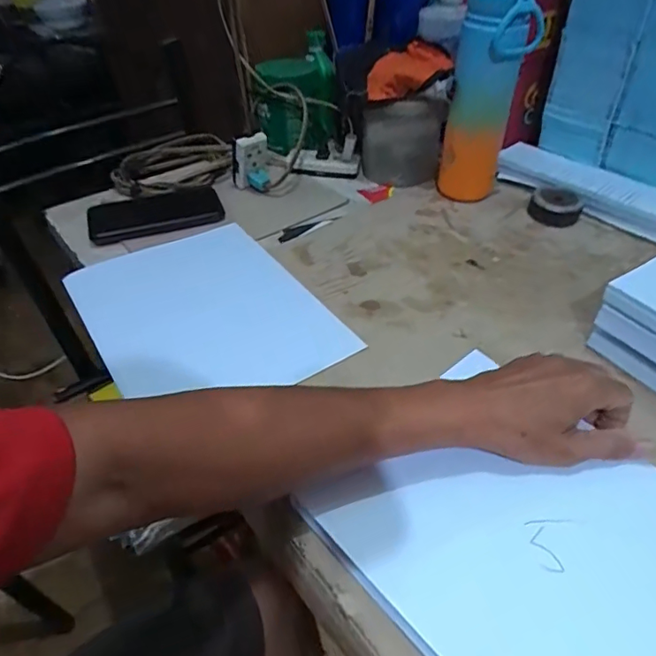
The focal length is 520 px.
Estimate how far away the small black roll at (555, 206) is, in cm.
66.0
